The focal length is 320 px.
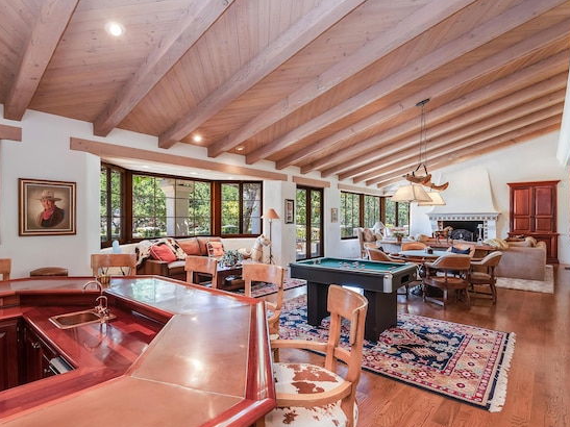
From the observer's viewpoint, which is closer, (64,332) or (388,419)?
(64,332)

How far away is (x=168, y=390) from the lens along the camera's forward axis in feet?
3.16

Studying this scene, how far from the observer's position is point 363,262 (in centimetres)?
431

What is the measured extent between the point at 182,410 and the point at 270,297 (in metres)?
4.43

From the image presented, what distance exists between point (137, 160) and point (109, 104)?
3.82 feet

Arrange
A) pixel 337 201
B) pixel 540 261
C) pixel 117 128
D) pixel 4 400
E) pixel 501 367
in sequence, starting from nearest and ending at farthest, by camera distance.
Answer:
pixel 4 400
pixel 501 367
pixel 117 128
pixel 540 261
pixel 337 201

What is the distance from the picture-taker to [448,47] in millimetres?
3743

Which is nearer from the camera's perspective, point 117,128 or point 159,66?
point 159,66

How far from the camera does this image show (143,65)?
3297 millimetres

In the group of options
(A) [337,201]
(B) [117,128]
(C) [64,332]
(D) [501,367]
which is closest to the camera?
(C) [64,332]

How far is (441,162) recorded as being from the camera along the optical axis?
34.3 ft

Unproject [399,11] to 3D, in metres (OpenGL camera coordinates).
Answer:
(1.11, 1.95, -3.05)

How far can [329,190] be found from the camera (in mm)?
9436

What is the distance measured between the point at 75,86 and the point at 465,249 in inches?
257

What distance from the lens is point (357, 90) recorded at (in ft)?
15.1

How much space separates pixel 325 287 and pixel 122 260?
2313 millimetres

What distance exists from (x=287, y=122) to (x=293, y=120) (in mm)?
121

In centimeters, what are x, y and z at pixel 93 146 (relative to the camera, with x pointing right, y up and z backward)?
(-276, 97, -450)

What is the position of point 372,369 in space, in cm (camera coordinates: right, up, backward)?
(78, -139, -283)

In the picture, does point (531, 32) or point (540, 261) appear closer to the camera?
point (531, 32)

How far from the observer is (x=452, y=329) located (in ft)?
12.4

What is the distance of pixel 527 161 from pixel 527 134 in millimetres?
888

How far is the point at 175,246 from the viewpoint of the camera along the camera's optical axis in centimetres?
633
